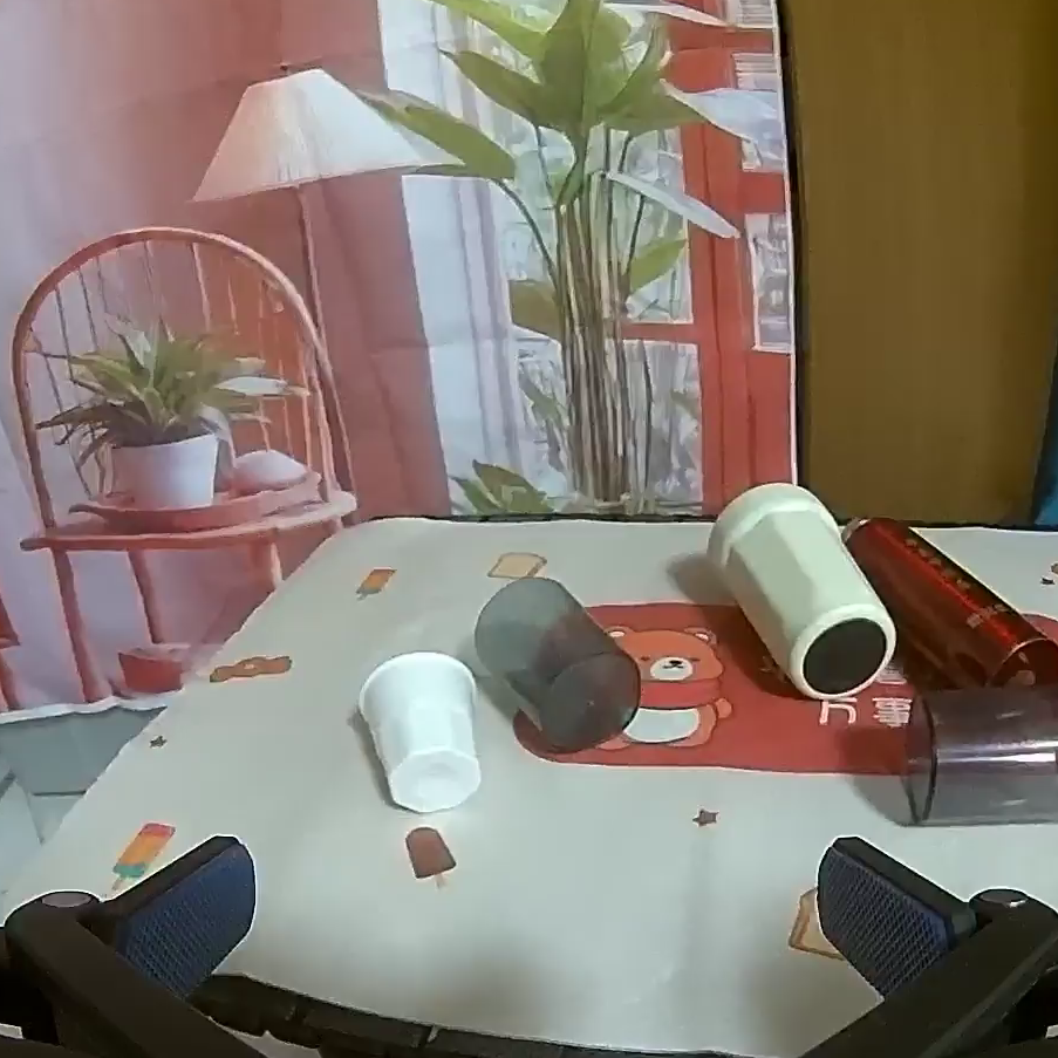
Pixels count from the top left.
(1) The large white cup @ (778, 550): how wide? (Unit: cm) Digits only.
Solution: 7.2
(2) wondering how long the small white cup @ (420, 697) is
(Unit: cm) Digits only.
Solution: 8.5
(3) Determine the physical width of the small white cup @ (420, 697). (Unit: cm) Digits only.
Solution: 5.4
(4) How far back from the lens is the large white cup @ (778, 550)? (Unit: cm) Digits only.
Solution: 52.1
